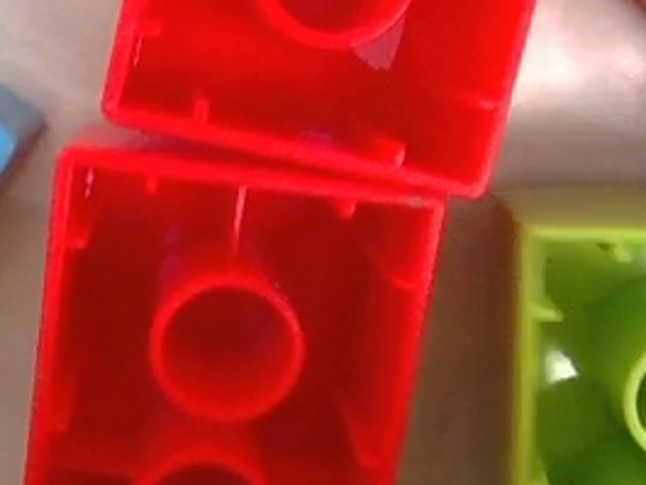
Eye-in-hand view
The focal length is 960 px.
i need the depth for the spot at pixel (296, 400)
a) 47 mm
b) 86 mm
b)
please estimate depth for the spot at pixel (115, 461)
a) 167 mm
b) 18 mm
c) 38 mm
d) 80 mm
d)
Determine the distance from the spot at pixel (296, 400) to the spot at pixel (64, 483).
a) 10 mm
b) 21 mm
b)
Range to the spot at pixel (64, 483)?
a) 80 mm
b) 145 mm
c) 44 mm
a)
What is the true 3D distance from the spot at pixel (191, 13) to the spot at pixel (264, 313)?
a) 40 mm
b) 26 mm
b)
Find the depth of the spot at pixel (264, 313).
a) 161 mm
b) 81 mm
b)
